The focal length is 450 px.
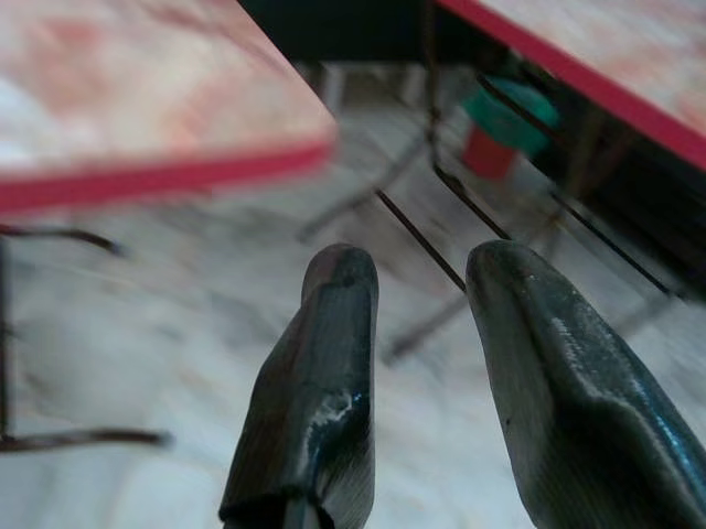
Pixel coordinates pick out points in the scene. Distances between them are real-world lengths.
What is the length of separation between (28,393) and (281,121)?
86.9 centimetres

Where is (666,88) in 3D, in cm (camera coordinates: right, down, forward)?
(27.1, -14.7, 38.4)

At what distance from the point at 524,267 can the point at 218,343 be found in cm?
89.0

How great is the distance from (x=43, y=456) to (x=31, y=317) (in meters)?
0.258

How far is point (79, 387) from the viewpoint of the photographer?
80.1 centimetres

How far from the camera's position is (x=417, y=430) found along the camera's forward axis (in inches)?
34.63

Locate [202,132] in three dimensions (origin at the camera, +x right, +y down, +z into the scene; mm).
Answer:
(-49, -41, 146)

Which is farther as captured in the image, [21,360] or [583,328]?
[21,360]

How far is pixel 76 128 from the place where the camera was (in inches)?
5.25

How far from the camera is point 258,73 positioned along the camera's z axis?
0.181 metres

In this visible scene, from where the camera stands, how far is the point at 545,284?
7.4 centimetres

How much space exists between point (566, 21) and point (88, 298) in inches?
36.59

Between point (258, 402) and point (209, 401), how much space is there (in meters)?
0.838

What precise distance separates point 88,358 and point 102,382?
58 millimetres

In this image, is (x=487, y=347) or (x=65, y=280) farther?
(x=65, y=280)

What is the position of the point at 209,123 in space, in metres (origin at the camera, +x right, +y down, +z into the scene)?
(-0.048, -0.045, 0.149)

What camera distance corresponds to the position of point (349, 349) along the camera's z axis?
0.213 feet

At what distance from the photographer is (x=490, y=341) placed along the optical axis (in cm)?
8.4

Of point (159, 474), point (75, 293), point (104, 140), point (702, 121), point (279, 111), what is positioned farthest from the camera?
point (75, 293)

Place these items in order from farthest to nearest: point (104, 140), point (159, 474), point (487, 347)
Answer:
point (159, 474) > point (104, 140) > point (487, 347)

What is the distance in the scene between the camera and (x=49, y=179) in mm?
132

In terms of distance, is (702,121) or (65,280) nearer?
(702,121)

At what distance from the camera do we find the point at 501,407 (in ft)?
0.259
